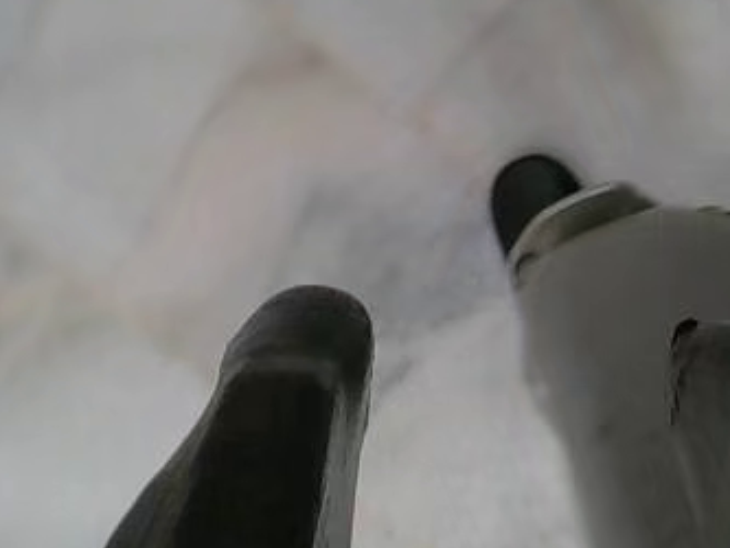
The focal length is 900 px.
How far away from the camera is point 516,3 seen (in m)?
0.61

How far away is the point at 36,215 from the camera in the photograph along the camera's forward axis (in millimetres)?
694

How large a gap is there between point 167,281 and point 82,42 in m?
0.19

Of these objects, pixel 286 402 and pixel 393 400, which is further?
pixel 393 400

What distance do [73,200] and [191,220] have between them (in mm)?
93

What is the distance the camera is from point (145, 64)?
659mm

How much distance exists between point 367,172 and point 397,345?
129 mm

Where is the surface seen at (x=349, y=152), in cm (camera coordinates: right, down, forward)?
(-1.0, -8.8, 64.5)

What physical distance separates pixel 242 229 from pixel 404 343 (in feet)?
0.48

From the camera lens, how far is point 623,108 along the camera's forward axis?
2.007 feet

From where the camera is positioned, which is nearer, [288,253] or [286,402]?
[286,402]

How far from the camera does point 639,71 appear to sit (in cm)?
60.6

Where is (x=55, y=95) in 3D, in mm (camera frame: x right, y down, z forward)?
(-228, -133, 676)

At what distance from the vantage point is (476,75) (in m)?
0.62

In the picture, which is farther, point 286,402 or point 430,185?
point 430,185

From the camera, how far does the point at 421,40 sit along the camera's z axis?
0.62 meters

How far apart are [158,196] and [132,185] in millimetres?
22

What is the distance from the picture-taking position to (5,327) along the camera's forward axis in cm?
71.4

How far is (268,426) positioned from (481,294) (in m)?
0.58

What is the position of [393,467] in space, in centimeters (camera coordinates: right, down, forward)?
(2.2, 14.6, 67.7)

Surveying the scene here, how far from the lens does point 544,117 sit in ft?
2.04
